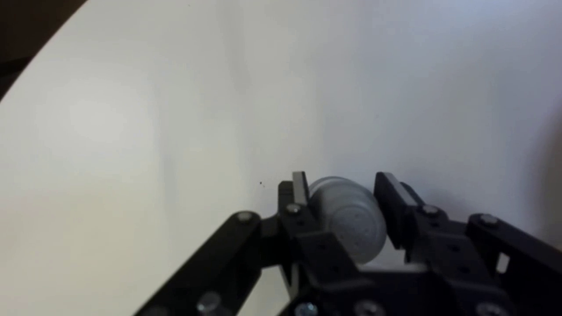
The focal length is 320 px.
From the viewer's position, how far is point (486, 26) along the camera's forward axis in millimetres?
205

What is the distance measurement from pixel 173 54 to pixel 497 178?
0.741 feet

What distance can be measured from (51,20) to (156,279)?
1.192 metres

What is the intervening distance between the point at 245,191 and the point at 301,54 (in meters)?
0.098

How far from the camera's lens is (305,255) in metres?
0.094

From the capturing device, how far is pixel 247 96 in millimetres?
217

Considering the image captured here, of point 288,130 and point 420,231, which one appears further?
point 288,130

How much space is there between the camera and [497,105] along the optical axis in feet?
0.658

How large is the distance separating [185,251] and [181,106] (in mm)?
98

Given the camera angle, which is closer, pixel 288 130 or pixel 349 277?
pixel 349 277

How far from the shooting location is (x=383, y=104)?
20.7 centimetres

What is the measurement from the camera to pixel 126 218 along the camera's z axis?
0.219 meters

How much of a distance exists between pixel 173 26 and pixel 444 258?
218 millimetres

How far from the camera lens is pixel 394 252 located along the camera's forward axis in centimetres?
20.0

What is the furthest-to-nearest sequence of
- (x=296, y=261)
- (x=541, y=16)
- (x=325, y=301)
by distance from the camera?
1. (x=541, y=16)
2. (x=296, y=261)
3. (x=325, y=301)

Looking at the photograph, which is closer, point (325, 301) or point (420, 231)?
point (325, 301)

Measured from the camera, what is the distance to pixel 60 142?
0.749 feet

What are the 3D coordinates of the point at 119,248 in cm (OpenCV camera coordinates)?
(-11.0, 6.0, 21.8)

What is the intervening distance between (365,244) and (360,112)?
9.4 cm

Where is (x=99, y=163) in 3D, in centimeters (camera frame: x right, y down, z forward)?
(-12.7, 0.3, 22.4)

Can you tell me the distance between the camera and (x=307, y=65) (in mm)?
214

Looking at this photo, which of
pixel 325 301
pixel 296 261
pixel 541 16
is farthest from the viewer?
pixel 541 16

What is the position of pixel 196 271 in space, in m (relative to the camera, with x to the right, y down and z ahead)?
(-0.025, 0.032, 0.093)
